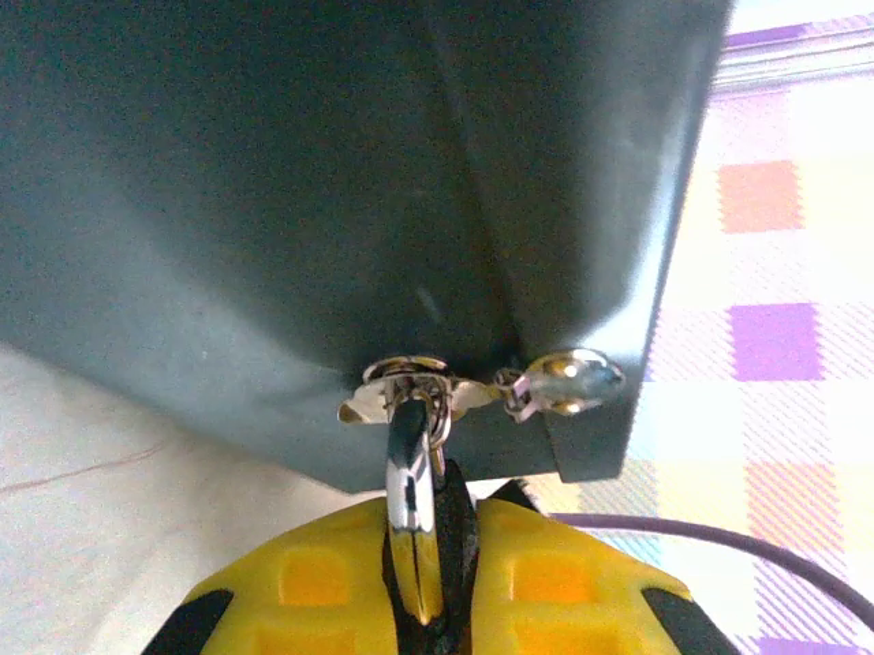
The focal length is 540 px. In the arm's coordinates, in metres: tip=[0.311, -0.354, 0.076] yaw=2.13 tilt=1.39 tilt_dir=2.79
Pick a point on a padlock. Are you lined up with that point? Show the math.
Padlock: pixel (413, 471)
Where the gripper would land if lowered vertically: (155, 521)
Error right in the image: about -0.027 m, ignoring height (the point only appears right of the landing spot because of the viewpoint)
Error up in the image: about 0.012 m
Image right, in the arm's axes = (cos(yaw), sin(yaw)) = (cos(2.13), sin(2.13)) = (-0.531, 0.848)
Image up, in the arm's axes = (-sin(yaw), cos(yaw)) = (-0.848, -0.531)
Move = error right * image right + error up * image up = -0.027 * (-0.531, 0.848) + 0.012 * (-0.848, -0.531) = (0.004, -0.029) m
Goal = tip + move = (0.311, -0.354) + (0.004, -0.029) = (0.315, -0.383) m
Distance to move = sqrt(0.004^2 + (-0.029)^2) = 0.029 m
Lined up (within 0.02 m)? 0.029 >= 0.02, so no
